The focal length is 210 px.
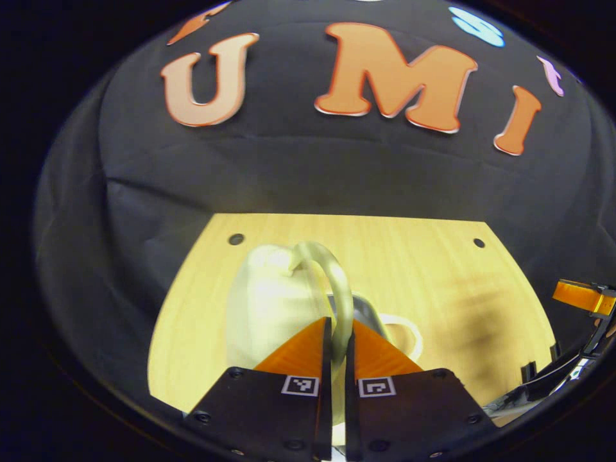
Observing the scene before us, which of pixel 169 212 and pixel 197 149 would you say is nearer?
pixel 197 149

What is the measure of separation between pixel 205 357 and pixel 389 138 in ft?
2.400

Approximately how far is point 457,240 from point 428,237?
0.422ft

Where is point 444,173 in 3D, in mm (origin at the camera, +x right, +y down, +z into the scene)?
(398, -199, 487)

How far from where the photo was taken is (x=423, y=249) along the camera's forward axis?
611mm

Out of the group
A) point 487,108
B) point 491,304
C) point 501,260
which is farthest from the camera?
point 501,260

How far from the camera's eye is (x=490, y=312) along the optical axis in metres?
0.363

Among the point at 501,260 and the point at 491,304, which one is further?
the point at 501,260

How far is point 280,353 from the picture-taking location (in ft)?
0.301

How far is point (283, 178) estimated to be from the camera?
57.0 cm

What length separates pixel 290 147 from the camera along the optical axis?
1.590ft

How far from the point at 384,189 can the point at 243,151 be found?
1.395 ft

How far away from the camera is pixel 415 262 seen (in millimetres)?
569

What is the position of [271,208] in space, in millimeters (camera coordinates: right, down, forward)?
(-122, -85, 672)

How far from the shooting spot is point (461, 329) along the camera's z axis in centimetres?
34.8

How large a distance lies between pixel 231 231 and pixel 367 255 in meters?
0.480

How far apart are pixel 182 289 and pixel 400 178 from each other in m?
0.721

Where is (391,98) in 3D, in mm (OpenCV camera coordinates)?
(173, -348, 348)

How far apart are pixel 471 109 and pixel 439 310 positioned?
62.0 centimetres

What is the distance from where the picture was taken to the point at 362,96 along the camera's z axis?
0.355 metres

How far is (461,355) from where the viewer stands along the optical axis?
0.946ft

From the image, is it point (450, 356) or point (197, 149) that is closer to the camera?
point (450, 356)

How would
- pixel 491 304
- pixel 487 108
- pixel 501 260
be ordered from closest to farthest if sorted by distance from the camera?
1. pixel 487 108
2. pixel 491 304
3. pixel 501 260
